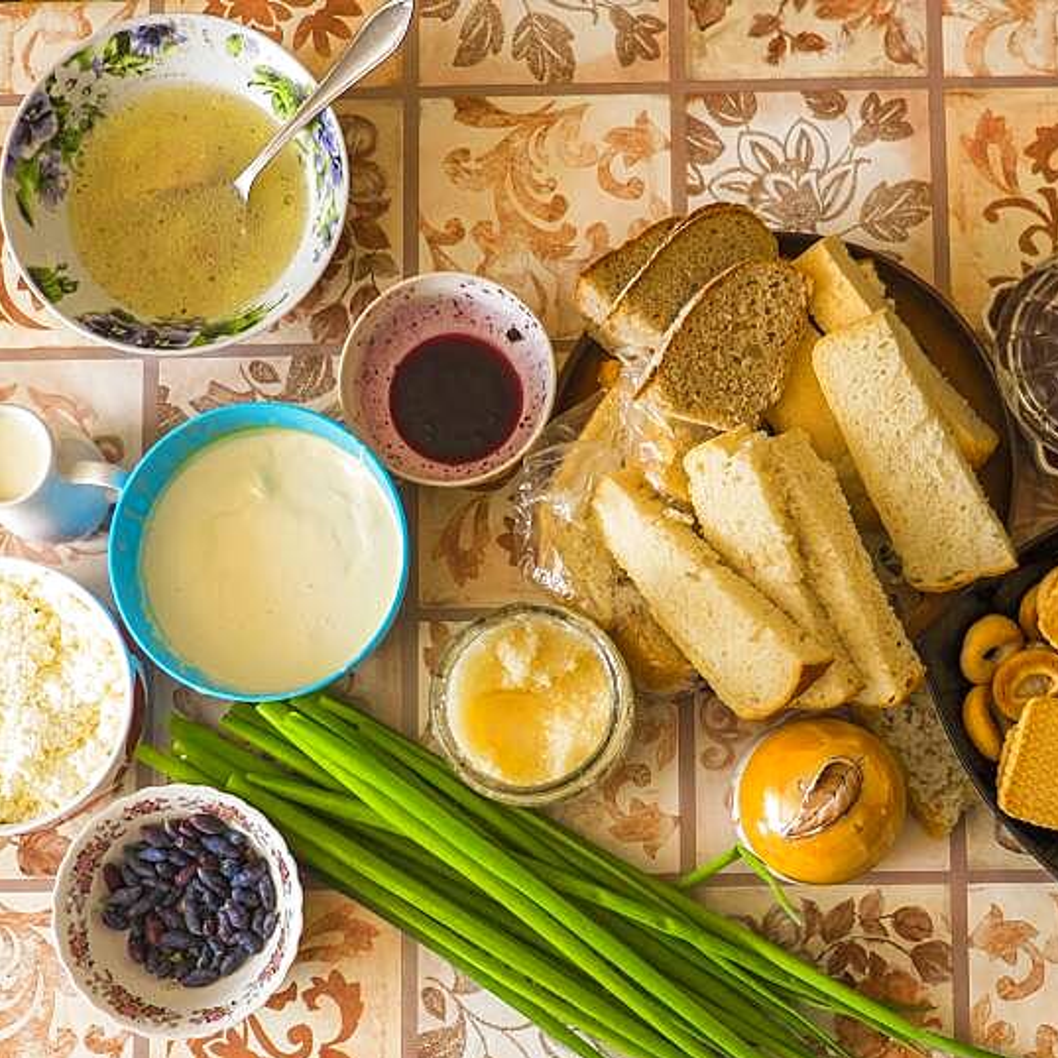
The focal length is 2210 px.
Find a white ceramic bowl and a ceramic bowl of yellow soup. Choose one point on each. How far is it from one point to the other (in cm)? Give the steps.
White ceramic bowl: at (111, 89), depth ≈ 108.4 cm
Ceramic bowl of yellow soup: at (164, 191), depth ≈ 108.3 cm
Difference across the image ≈ 5.7 cm
Depth difference = 108.4 - 108.3 = 0.1 cm
Distance = sqrt(difference across the image^2 + depth difference^2) = sqrt(5.7^2 + 0.1^2) = 5.7 cm
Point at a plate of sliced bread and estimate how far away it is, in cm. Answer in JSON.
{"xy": [771, 465], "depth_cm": 102.0}
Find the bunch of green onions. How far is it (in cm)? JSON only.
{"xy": [579, 939], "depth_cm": 103.4}
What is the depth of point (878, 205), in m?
1.109
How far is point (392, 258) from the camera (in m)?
1.113
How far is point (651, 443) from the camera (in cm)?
104.7
